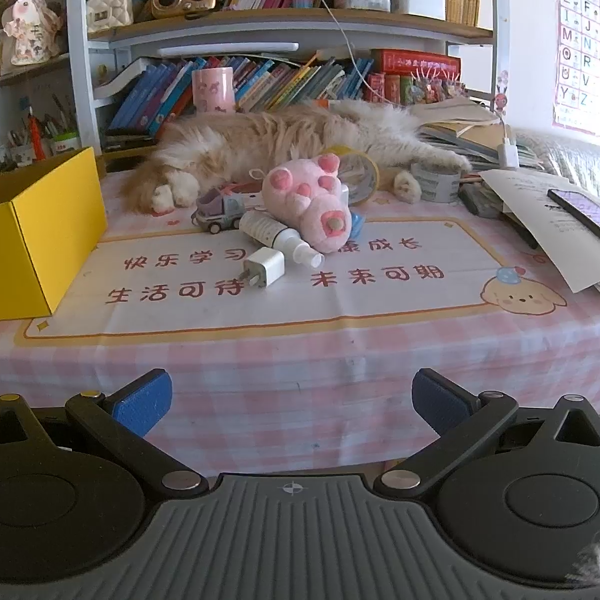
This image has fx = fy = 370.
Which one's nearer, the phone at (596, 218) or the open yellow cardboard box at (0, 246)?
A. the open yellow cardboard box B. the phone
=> A
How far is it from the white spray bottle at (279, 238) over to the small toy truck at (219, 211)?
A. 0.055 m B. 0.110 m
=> B
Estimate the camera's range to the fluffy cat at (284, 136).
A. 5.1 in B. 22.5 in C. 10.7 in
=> B
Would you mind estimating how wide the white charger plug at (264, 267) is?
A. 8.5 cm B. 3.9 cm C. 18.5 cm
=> B
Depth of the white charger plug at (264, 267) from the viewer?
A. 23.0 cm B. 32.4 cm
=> B
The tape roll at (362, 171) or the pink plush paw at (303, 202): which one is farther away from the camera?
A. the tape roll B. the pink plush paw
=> A
